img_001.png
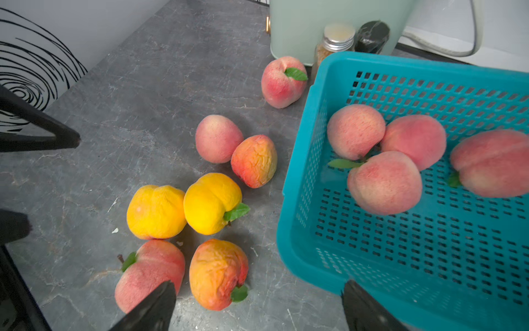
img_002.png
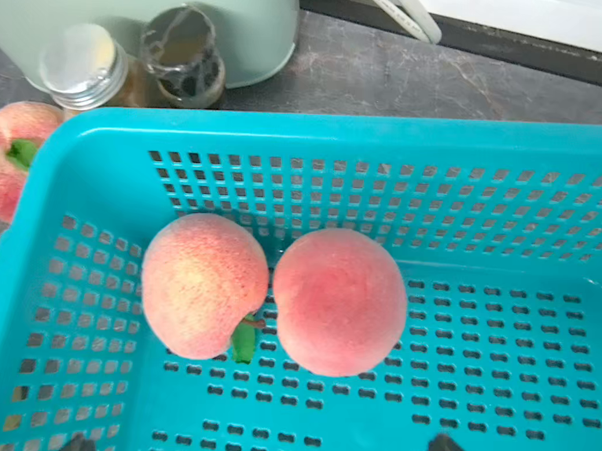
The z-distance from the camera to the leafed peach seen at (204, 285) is 0.19 metres.
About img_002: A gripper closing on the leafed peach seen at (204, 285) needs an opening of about 0.06 metres.
